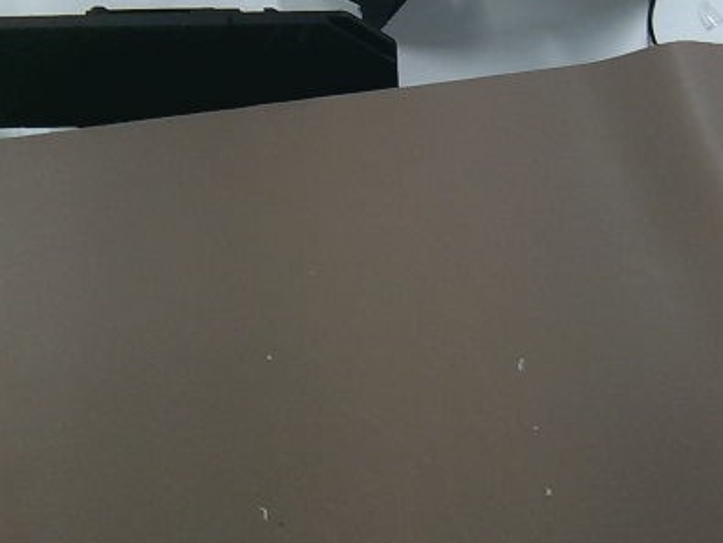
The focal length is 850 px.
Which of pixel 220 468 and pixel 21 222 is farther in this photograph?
pixel 21 222

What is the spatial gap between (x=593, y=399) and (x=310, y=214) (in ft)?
0.67

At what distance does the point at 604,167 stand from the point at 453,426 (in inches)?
7.72

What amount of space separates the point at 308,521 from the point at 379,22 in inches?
16.37

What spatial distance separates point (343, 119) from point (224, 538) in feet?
0.88

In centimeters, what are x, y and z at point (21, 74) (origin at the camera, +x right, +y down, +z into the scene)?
(-23.4, -13.6, 59.4)

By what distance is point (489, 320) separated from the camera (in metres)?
0.51

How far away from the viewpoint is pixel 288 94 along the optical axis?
60.5 cm

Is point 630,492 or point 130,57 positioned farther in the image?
point 130,57

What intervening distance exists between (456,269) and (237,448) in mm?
165

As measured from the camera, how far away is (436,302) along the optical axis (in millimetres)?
512

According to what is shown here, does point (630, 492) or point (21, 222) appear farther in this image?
point (21, 222)

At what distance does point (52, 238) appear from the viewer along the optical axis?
545 mm

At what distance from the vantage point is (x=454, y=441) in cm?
47.9

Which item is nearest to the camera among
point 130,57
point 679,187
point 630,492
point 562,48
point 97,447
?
point 630,492

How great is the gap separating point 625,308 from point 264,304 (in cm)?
21.6

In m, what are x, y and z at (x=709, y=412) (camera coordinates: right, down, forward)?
(0.196, 0.080, 0.475)

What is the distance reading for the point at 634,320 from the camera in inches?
19.65

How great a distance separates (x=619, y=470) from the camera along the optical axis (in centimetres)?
46.6

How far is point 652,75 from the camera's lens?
0.56 metres

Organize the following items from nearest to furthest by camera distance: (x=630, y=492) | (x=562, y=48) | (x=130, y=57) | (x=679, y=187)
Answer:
(x=630, y=492) < (x=679, y=187) < (x=130, y=57) < (x=562, y=48)

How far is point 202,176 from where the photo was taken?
55.6 cm

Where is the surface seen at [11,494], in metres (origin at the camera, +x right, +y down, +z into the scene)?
(-0.190, 0.122, 0.485)
